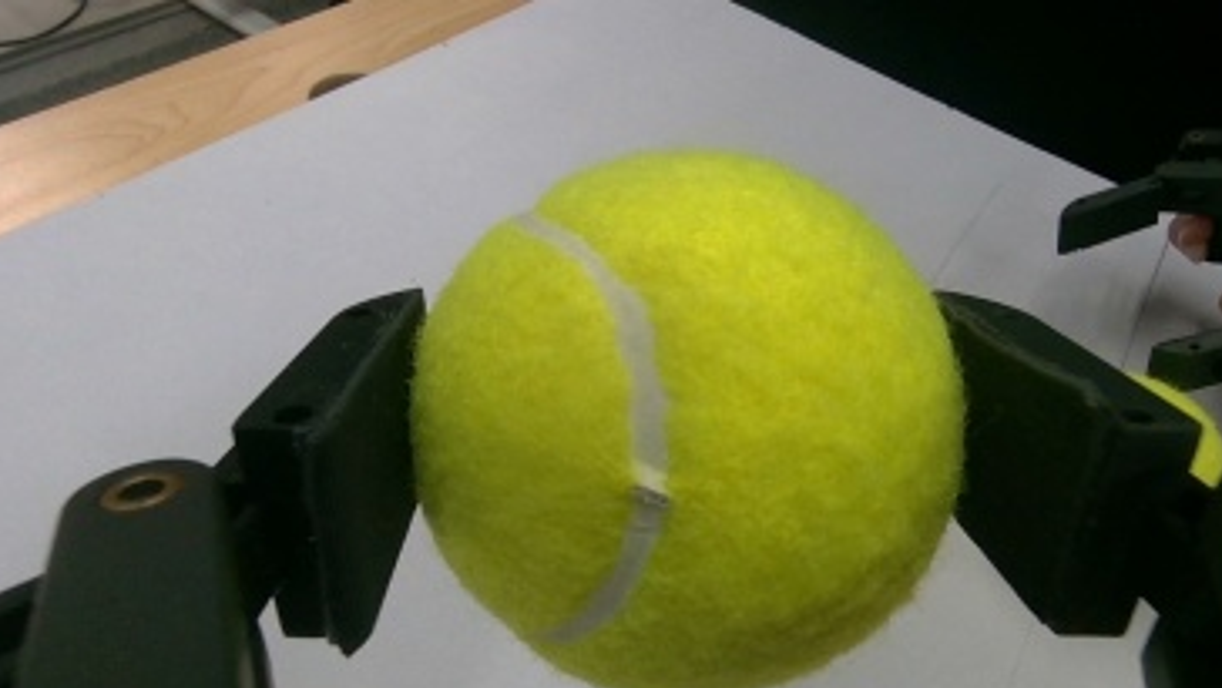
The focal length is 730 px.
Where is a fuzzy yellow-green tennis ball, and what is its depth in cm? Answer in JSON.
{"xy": [689, 407], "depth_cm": 7.3}
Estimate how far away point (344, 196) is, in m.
0.327
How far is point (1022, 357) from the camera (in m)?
0.087
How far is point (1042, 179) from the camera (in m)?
0.434
